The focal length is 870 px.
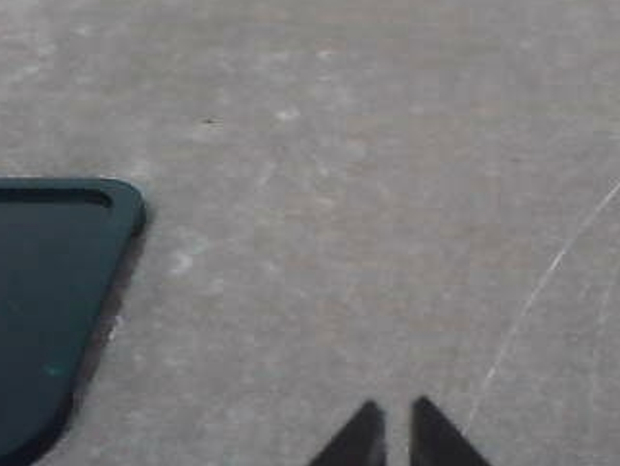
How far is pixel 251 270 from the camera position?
350 millimetres

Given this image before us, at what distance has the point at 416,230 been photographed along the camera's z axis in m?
0.37

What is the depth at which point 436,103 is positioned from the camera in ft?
1.56

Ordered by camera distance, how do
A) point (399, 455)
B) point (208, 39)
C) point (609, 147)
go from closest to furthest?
point (399, 455) → point (609, 147) → point (208, 39)

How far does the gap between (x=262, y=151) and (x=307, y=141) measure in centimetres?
2.4

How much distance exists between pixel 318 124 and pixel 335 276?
13.3 centimetres

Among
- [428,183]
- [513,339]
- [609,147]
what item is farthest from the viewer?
[609,147]

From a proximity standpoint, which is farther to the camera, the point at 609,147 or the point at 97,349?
the point at 609,147

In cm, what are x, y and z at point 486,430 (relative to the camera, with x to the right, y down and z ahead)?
(5.7, 6.4, 27.7)

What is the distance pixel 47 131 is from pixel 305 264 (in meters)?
0.17

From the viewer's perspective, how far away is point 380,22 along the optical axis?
0.58m

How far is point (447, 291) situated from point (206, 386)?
10.1 centimetres

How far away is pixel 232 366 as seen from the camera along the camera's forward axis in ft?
1.00

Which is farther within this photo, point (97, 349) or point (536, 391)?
point (97, 349)

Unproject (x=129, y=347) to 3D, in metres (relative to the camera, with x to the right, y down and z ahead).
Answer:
(-0.063, 0.040, 0.314)

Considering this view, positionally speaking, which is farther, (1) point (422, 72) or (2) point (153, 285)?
(1) point (422, 72)

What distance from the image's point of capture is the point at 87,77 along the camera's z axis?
0.50 metres

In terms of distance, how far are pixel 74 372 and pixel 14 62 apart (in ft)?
0.93

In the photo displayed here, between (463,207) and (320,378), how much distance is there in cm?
12.6

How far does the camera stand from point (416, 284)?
13.41 inches

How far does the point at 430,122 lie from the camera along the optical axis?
1.501 ft

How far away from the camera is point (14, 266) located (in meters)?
0.35

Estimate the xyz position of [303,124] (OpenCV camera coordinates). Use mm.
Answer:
(-3, -57, 457)
